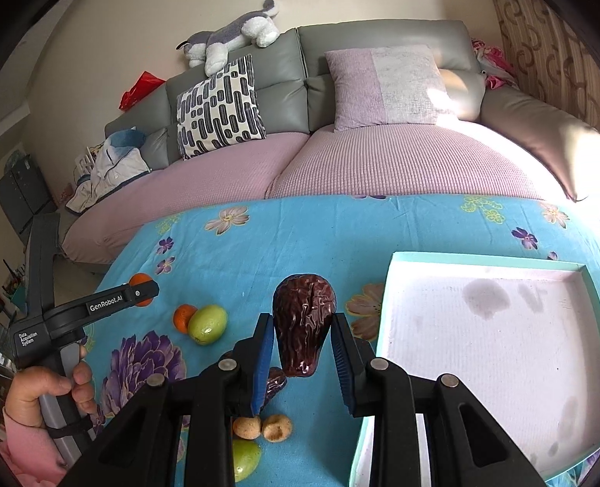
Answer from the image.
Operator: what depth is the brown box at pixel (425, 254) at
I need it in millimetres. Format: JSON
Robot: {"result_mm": null}
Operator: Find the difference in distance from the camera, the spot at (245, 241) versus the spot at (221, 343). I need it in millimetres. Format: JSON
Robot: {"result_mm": 125}
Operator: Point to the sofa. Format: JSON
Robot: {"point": [475, 163]}
